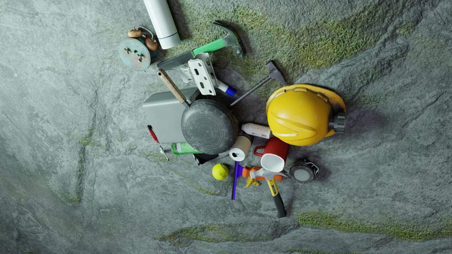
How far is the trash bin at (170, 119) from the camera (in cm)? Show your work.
Edge pixels: (143, 102), (193, 102)
Physical span parallel to the image plane: about 18.4 cm
Apparent span = 193 - 143 = 50 px
Focal length: about 320 px
Distance from the camera = focal length * physical span / apparent span = 320 * 18.4 / 50 = 117.8 cm
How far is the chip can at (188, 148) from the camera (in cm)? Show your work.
Edge pixels: (173, 153), (201, 152)
Physical span parallel to the image plane: about 10.6 cm
Apparent span = sqrt((201 - 173)^2 + (153 - 152)^2) = 28 px
Distance from the camera = focal length * physical span / apparent span = 320 * 10.6 / 28 = 121.1 cm
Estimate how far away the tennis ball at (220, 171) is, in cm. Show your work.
Edge pixels: (220, 163), (220, 180)
Physical span parallel to the image plane: about 6.7 cm
Apparent span = 180 - 163 = 17 px
Distance from the camera = focal length * physical span / apparent span = 320 * 6.7 / 17 = 126.1 cm
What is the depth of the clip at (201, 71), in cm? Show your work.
Edge pixels: (199, 53), (213, 95)
Physical span parallel to the image plane: about 14.3 cm
Apparent span = sqrt((213 - 199)^2 + (95 - 53)^2) = 44 px
Distance from the camera = focal length * physical span / apparent span = 320 * 14.3 / 44 = 104.0 cm
